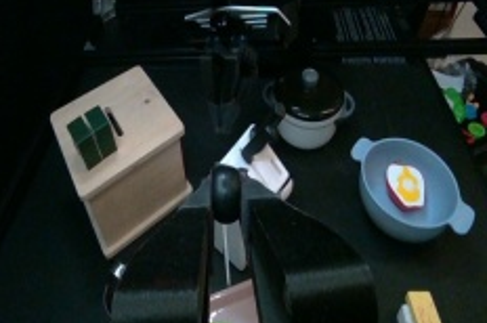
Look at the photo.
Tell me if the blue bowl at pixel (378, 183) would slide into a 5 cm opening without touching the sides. no
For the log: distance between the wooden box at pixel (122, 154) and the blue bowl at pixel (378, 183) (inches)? My estimate is 14.2 in.
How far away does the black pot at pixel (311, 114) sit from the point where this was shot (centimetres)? It's roughly 50.0 cm from the lens.
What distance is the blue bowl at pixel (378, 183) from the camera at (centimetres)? The blue bowl at pixel (378, 183) sits about 47.0 cm away.
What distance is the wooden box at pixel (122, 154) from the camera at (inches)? It's roughly 16.4 in from the lens.
